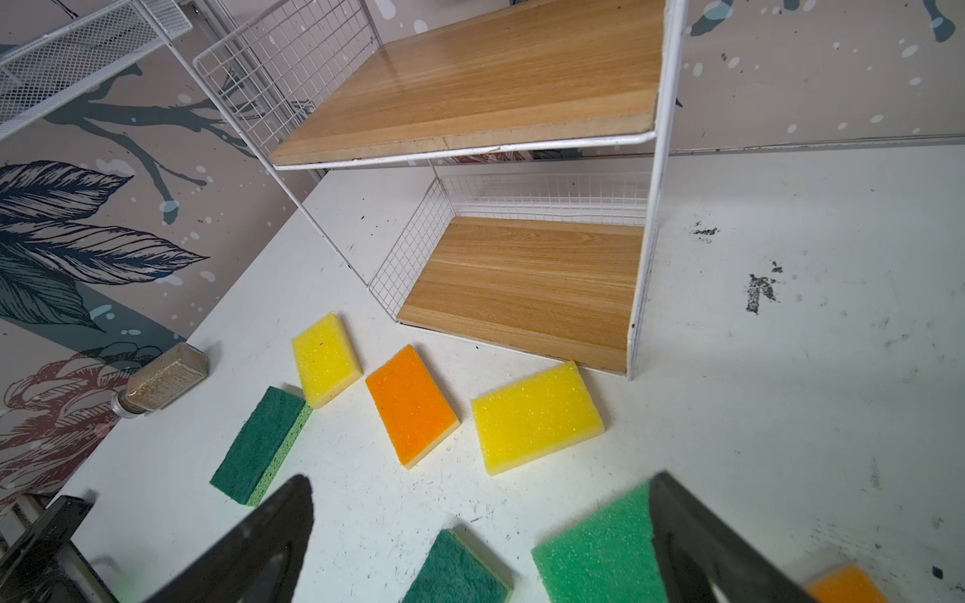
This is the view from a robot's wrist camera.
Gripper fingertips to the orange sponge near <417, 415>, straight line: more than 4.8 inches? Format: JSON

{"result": true}

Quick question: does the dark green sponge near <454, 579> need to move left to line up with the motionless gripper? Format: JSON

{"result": false}

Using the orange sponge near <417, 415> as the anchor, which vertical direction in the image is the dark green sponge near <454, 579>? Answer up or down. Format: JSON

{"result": "down"}

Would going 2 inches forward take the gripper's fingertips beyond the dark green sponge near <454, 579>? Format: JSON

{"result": false}

